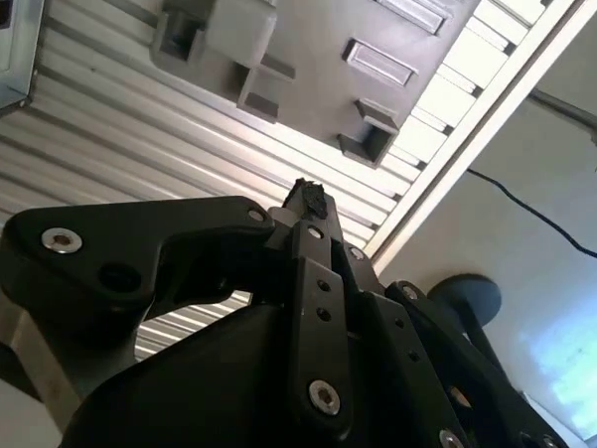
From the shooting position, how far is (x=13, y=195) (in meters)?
0.382

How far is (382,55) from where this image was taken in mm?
308

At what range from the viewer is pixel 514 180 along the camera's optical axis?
49.83 inches

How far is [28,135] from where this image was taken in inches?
13.82

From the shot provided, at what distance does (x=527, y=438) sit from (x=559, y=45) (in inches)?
13.66

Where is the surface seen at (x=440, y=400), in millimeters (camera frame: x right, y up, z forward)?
(26, -33, 72)

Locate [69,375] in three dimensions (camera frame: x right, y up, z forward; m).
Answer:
(-0.036, -0.024, 0.061)

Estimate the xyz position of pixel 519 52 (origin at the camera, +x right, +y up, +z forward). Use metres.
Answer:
(0.181, 0.141, 0.318)

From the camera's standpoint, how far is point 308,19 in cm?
29.7

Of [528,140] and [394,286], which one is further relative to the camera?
[528,140]

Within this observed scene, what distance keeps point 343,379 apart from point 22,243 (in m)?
0.059

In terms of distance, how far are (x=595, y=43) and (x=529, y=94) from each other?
0.688 m

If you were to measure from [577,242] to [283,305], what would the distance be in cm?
164.5

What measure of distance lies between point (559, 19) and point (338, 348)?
35.8 centimetres

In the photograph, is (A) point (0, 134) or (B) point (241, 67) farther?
(A) point (0, 134)

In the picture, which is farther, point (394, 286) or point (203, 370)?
point (394, 286)

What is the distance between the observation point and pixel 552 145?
120.3 cm

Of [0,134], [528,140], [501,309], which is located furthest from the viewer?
[501,309]

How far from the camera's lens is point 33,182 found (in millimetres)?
376

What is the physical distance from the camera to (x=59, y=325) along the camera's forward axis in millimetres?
67

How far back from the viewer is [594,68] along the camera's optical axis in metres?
1.084

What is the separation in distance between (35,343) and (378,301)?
2.78 inches

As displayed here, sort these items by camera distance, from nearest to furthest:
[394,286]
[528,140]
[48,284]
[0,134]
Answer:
1. [48,284]
2. [394,286]
3. [0,134]
4. [528,140]
